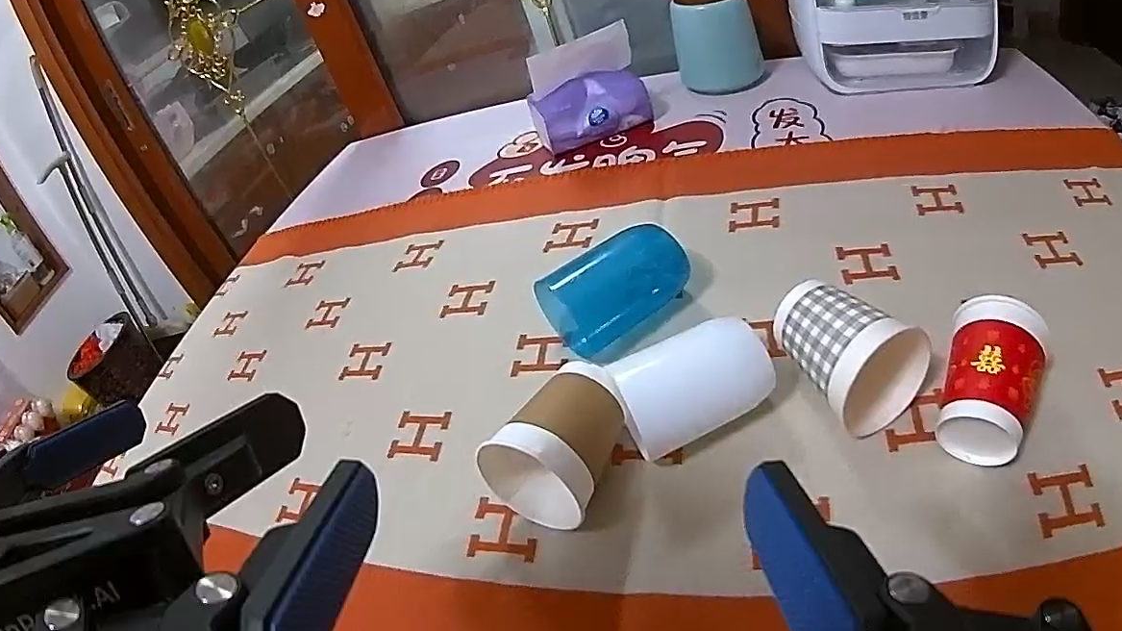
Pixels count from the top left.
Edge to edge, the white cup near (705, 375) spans six centimetres.
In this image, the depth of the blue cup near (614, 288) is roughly forty-one centimetres.
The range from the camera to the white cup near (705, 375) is thirty-three centimetres.
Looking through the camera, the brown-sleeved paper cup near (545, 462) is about thirty centimetres away.
